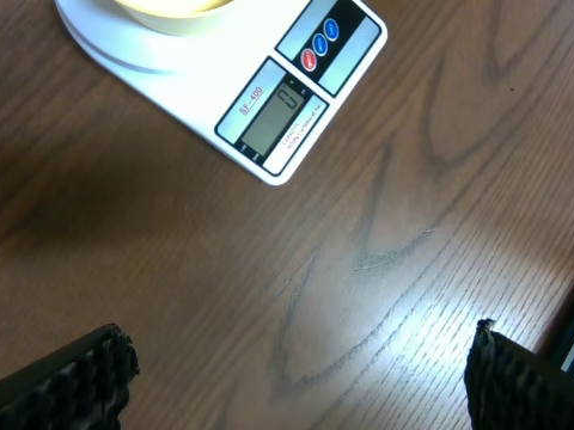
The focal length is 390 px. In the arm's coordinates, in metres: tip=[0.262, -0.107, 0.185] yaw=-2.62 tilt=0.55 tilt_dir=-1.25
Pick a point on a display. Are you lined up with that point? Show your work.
Display: pixel (281, 108)
Where the gripper would land: (270, 281)
Gap right in the image ≈ 0.004 m
Gap up in the image ≈ 0.123 m
Image right, in the arm's axes = (cos(yaw), sin(yaw)) = (cos(-2.62), sin(-2.62)) = (-0.867, -0.498)
Image up, in the arm's axes = (-sin(yaw), cos(yaw)) = (0.498, -0.867)
Move = gap right · image right + gap up · image up = 0.004 · (-0.867, -0.498) + 0.123 · (0.498, -0.867) = (0.058, -0.109) m
Target = tip + move = (0.262, -0.107) + (0.058, -0.109) = (0.320, -0.216) m
Distance to move = √(0.058² + (-0.109)²) = 0.123 m
Lined up (within 0.02 m)? 0.123 ≥ 0.02, so no
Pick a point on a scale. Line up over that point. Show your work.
Scale: pixel (255, 79)
Where the gripper would land: (270, 281)
Gap right in the image ≈ -0.016 m
Gap up in the image ≈ 0.142 m
Image right, in the arm's axes = (cos(yaw), sin(yaw)) = (cos(-2.62), sin(-2.62)) = (-0.867, -0.498)
Image up, in the arm's axes = (-sin(yaw), cos(yaw)) = (0.498, -0.867)
Move = gap right · image right + gap up · image up = -0.016 · (-0.867, -0.498) + 0.142 · (0.498, -0.867) = (0.085, -0.115) m
Target = tip + move = (0.262, -0.107) + (0.085, -0.115) = (0.347, -0.222) m
Distance to move = √(0.085² + (-0.115)²) = 0.143 m
Already lined up (within 0.02 m)? 0.143 ≥ 0.02, so no
